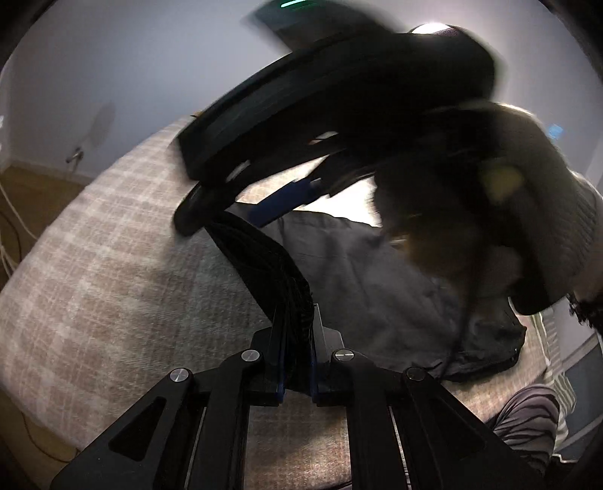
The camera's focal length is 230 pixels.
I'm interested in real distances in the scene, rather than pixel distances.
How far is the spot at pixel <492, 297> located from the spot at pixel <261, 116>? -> About 11.4 cm apart.
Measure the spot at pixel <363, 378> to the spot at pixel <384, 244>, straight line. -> Looks like 25.7 cm.
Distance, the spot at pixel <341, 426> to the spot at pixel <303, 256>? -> Around 15.7 cm, point to point.
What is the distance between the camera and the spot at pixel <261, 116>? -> Its depth is about 5.9 cm.
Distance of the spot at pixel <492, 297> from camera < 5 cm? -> no
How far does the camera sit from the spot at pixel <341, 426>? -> It's roughly 13.1 cm from the lens.
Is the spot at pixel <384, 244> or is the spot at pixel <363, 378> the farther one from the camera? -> The spot at pixel <384, 244>, by depth.
